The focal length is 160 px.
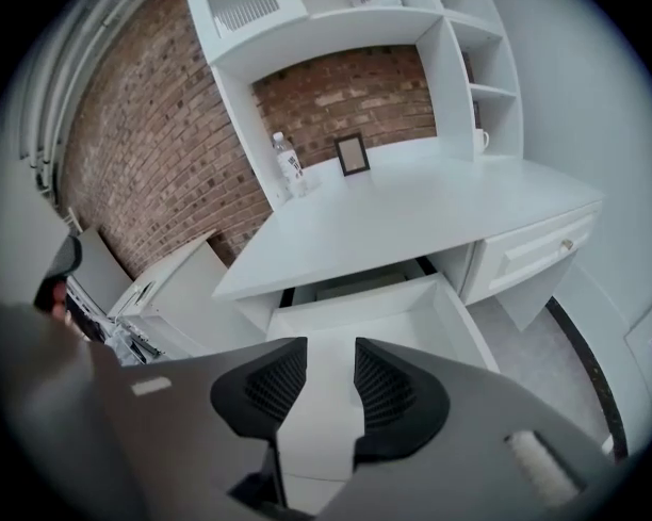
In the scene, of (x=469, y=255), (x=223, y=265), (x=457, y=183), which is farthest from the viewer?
(x=223, y=265)

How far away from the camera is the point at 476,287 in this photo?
20.3 cm

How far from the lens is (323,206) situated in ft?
1.229

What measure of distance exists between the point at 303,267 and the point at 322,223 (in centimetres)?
12.3

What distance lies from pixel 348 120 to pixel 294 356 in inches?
31.59

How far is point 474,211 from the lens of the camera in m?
0.181

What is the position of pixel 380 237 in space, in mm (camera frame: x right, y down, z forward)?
(72, -31, 204)

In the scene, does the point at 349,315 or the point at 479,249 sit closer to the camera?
the point at 479,249

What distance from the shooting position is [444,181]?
29.1cm

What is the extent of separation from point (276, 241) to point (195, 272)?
0.663 metres

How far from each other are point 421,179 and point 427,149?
37.1 centimetres

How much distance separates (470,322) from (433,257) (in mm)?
169

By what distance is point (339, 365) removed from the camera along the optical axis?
0.279m

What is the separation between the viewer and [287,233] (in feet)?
1.022

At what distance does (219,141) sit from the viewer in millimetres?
582

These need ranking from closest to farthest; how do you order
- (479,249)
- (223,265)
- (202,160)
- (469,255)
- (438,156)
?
(479,249) < (469,255) < (438,156) < (202,160) < (223,265)

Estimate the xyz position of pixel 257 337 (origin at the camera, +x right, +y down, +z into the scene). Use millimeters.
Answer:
(-471, 523, 995)

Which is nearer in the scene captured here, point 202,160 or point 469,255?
point 469,255

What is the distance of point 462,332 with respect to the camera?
0.185 meters

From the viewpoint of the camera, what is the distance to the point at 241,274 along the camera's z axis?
245mm

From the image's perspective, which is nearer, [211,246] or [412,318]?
[412,318]

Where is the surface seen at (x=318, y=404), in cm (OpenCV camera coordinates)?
(-1.6, 26.0, 23.4)
